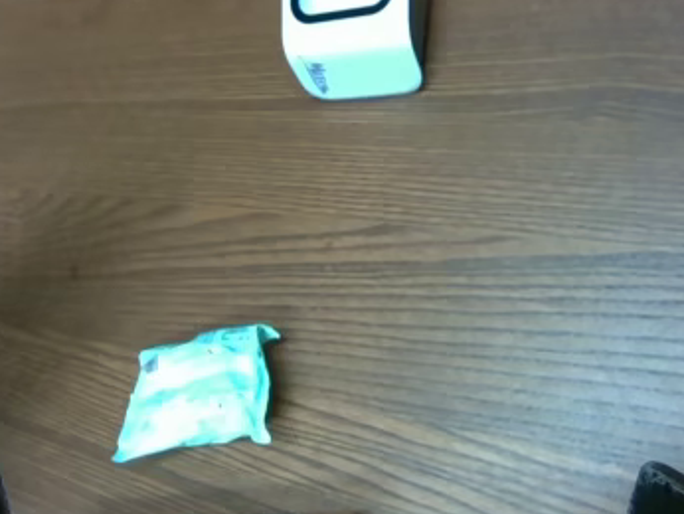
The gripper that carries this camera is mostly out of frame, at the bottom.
The axial distance from the jaws to the teal packet is 27 cm.
Relative to my fingers, the teal packet is on my left.
